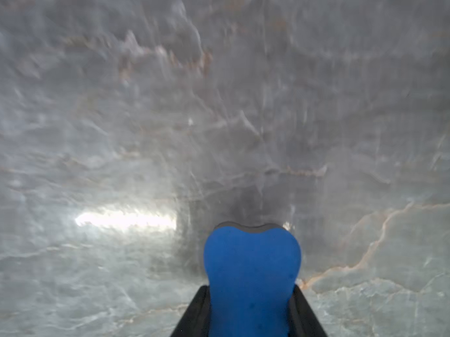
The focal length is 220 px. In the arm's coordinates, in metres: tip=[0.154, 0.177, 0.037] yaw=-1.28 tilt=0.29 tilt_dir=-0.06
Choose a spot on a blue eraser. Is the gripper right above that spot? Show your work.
Blue eraser: at (251, 255)
Spot straight below the gripper: (246, 300)
Offset right in the image ≈ 0.001 m
Offset up in the image ≈ 0.024 m
Image right, in the arm's axes = (cos(yaw), sin(yaw)) = (cos(-1.28), sin(-1.28)) = (0.287, -0.958)
Image up, in the arm's axes = (-sin(yaw), cos(yaw)) = (0.958, 0.287)
Move = offset right * image right + offset up * image up = 0.001 * (0.287, -0.958) + 0.024 * (0.958, 0.287) = (0.023, 0.006) m
New position = tip + move = (0.154, 0.177) + (0.023, 0.006) = (0.177, 0.183) m
Length of the move = sqrt(0.023^2 + 0.006^2) = 0.024 m
Lined up (within 0.02 m)? 0.024 >= 0.02, so no
